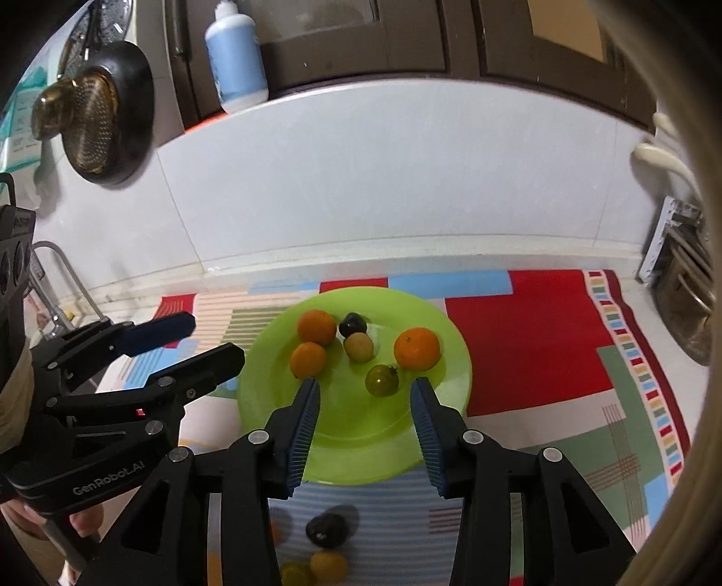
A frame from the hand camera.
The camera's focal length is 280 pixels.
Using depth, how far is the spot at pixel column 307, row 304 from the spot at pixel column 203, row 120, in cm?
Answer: Between the spot at pixel column 307, row 304 and the spot at pixel column 203, row 120, the distance is 30.4 centimeters.
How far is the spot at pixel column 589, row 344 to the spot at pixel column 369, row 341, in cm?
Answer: Measured in 3D, the distance from the spot at pixel column 589, row 344 to the spot at pixel column 369, row 341 is 25.4 centimeters.
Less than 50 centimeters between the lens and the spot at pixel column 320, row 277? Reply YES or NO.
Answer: YES
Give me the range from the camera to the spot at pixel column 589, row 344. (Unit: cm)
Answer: In this image, the depth of the spot at pixel column 589, row 344 is roughly 24.2 centimeters.
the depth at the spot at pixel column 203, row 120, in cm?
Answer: From the lens, the spot at pixel column 203, row 120 is about 26.7 centimeters away.
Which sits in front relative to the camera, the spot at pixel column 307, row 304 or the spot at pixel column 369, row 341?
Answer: Out of the spot at pixel column 307, row 304 and the spot at pixel column 369, row 341, closest to the camera is the spot at pixel column 369, row 341.
